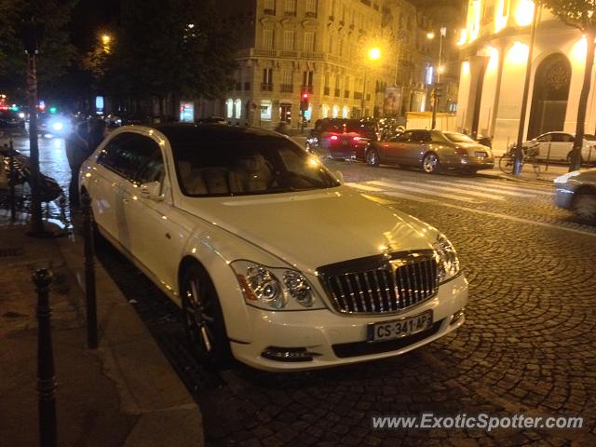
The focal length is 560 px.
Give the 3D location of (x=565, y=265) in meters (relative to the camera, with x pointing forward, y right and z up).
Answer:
(6.92, 3.32, -0.52)

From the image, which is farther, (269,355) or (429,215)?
(429,215)

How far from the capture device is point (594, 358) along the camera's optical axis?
13.9 feet

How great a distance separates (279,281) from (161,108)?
43993 millimetres

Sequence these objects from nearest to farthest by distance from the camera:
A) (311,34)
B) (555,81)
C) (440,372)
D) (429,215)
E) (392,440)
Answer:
1. (392,440)
2. (440,372)
3. (429,215)
4. (555,81)
5. (311,34)

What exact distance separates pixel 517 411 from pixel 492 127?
30152mm

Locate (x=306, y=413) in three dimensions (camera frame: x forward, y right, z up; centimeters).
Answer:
(338, 5, -115)

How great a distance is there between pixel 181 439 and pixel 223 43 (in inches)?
1593

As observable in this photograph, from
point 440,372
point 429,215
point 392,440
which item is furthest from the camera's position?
point 429,215

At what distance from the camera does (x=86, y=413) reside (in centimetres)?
317

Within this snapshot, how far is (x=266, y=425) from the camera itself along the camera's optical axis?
10.7ft

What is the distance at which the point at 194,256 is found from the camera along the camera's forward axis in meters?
3.88

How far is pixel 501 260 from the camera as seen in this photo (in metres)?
7.06

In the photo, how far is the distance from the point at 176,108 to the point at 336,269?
4554 centimetres

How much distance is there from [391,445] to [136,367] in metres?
1.74

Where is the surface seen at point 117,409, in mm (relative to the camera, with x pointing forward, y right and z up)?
(3244, -1047, -1079)

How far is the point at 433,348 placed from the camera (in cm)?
432

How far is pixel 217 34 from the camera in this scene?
1580 inches

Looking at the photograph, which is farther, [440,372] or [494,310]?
[494,310]

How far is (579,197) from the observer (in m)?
9.77

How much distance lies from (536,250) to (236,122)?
2339 inches

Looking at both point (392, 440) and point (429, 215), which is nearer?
point (392, 440)

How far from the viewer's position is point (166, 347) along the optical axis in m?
4.32
